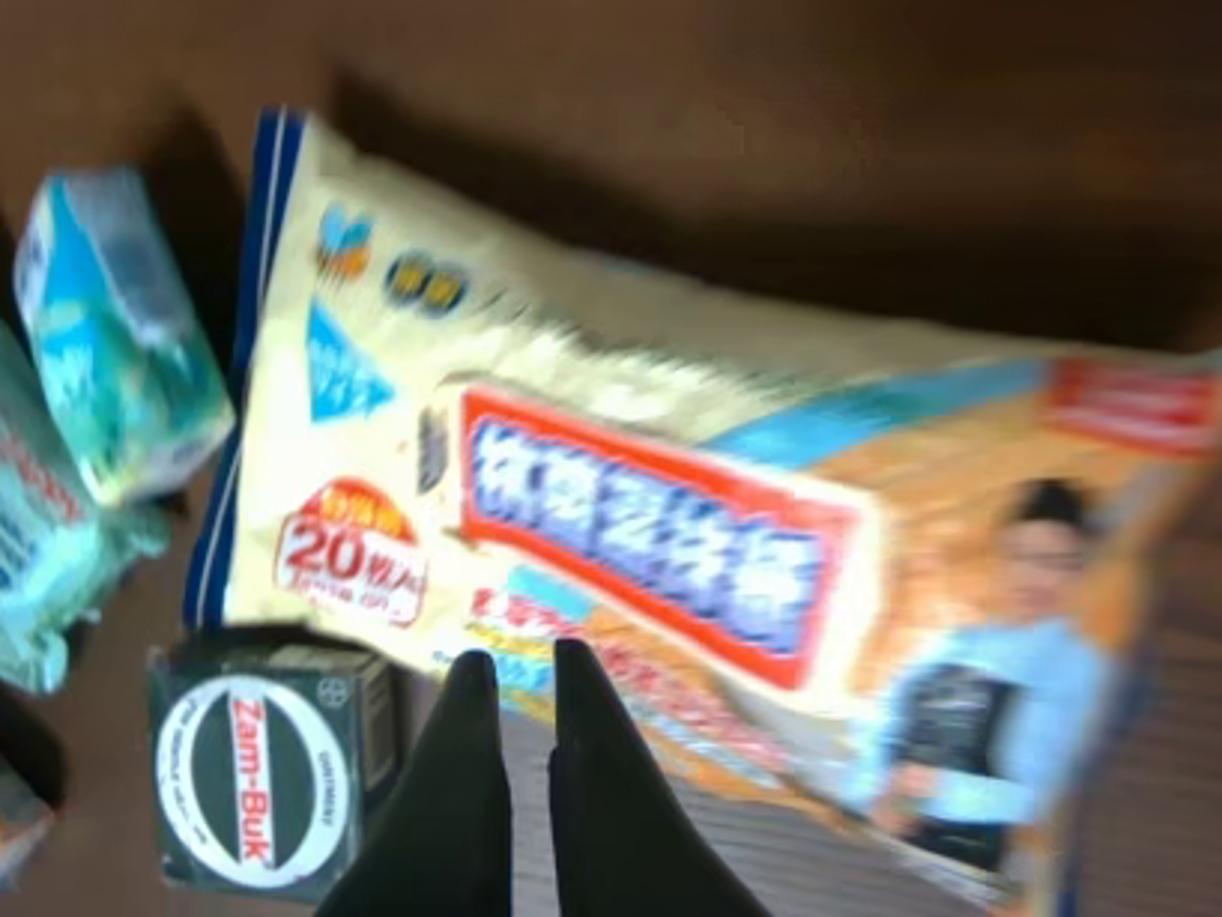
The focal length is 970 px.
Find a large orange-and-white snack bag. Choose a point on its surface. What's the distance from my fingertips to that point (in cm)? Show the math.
Where the fingertips would meet: at (497, 731), depth ≈ 9.5 cm
Large orange-and-white snack bag: at (829, 509), depth ≈ 17.9 cm
Ahead = object depth − fingertip depth = 17.9 − 9.5 = 8.4 cm
Right of the fingertips ≈ 6.1 cm
Down from the fingertips ≈ -1.0 cm
Total distance = √(ahead² + right² + down²) = √(8.4² + 6.1² + (-1.0)²) = 10.4 cm
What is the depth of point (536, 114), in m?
0.25
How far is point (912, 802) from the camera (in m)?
0.19
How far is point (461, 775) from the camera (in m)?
0.07
